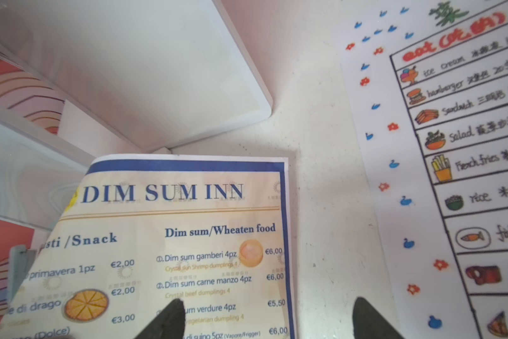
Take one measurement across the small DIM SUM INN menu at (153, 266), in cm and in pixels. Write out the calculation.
True size ≈ 18.4 cm
Endpoints: (32, 266), (290, 266)
Apparent size = 290 − 32 = 258 px
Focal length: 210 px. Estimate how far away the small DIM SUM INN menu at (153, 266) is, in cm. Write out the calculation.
Distance = focal length × true size ÷ apparent size = 210 × 18.4 ÷ 258 = 15.0 cm
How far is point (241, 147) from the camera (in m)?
0.23
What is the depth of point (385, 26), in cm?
18.2
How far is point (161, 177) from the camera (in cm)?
16.9
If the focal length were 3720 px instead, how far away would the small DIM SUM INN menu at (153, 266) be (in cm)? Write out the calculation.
Distance = focal length × true size ÷ apparent size = 3720 × 18.4 ÷ 258 = 265.3 cm
